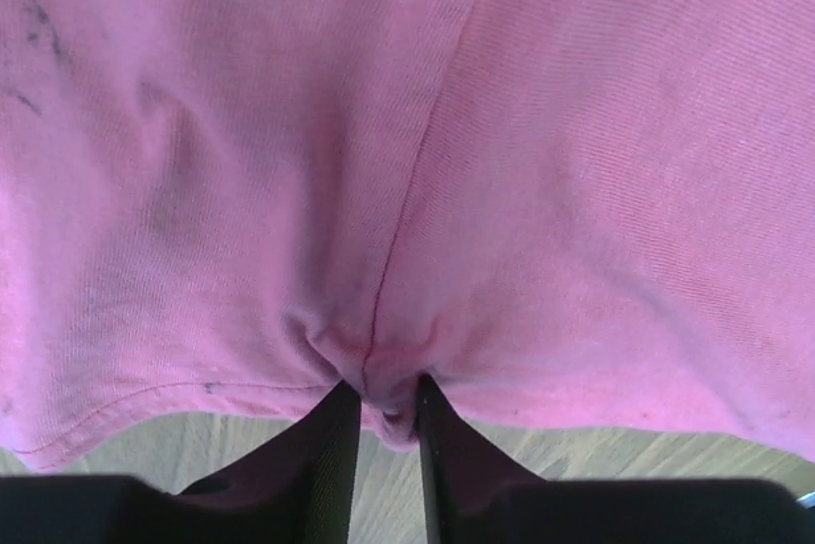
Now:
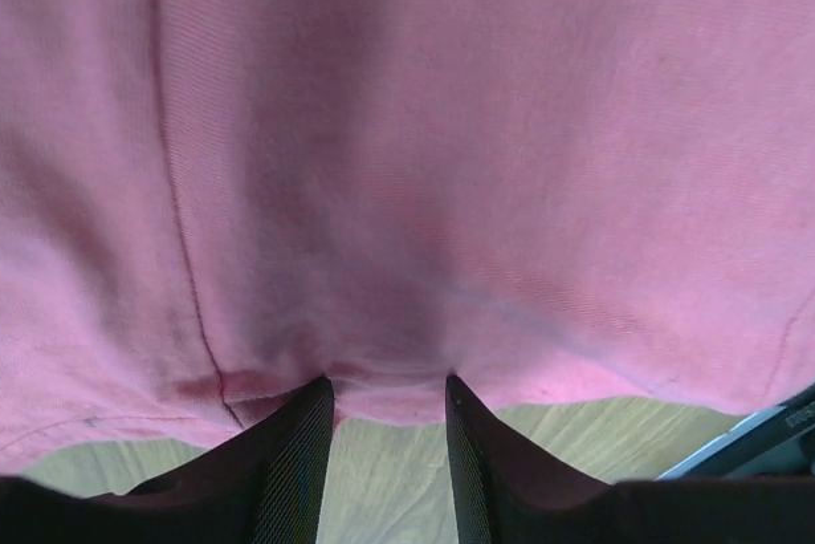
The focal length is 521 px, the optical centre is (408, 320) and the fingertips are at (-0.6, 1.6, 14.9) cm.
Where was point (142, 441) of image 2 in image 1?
[241, 419]
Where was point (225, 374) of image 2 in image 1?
[376, 344]
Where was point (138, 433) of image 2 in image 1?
[248, 407]
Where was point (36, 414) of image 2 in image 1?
[163, 370]
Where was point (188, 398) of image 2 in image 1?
[333, 360]
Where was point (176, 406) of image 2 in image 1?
[315, 370]
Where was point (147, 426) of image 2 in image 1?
[262, 400]
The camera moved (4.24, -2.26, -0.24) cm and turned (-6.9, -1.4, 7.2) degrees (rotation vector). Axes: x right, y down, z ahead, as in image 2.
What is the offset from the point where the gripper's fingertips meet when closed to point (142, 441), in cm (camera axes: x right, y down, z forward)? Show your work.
Match in image 1: (241, 419)
Lens distortion: small
Without the rotation = (241, 419) rotated by (6.9, 1.4, -7.2) degrees = (267, 374)
Disparity in x = 267 - 142 = 125 px
Pixels from centre = 267 - 408 = -141 px
Depth = (focal length × move right - pixels from centre × move ahead) / disparity = (521 × 4.24 - (-141) × (-0.24)) / 125 = (2209.04 - 33.84) / 125 = 2175.2 / 125 = 17.4 cm
Right of the camera = (x - centre x) × depth / focal length = (142 - 408) × 17.4 / 521 = -8.9 cm
Down from the camera = (y - centre y) × depth / focal length = (441 - 320) × 17.4 / 521 = 4.0 cm
From the fingertips = (right, down, depth) - fingertips = (-8.9, 4.0, 17.4) - (-0.6, 1.6, 14.9) = (-8.3, 2.4, 2.5) cm
Between the fingers? no
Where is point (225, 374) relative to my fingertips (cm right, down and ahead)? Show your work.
Match in image 1: (376, 344)
Lens distortion: small
Without the rotation = (376, 344) rotated by (6.9, 1.4, -7.2) degrees = (388, 284)
Disparity in x = 388 - 225 = 163 px
Pixels from centre = 388 - 408 = -20 px
Depth = (focal length × move right - pixels from centre × move ahead) / disparity = (521 × 4.24 - (-20) × (-0.24)) / 163 = (2209.04 - 4.8) / 163 = 2204.24 / 163 = 13.5 cm
Right of the camera = (x - centre x) × depth / focal length = (225 - 408) × 13.5 / 521 = -4.7 cm
Down from the camera = (y - centre y) × depth / focal length = (374 - 320) × 13.5 / 521 = 1.4 cm
From the fingertips = (right, down, depth) - fingertips = (-4.7, 1.4, 13.5) - (-0.6, 1.6, 14.9) = (-4.1, -0.2, -1.4) cm
Between the fingers? maybe
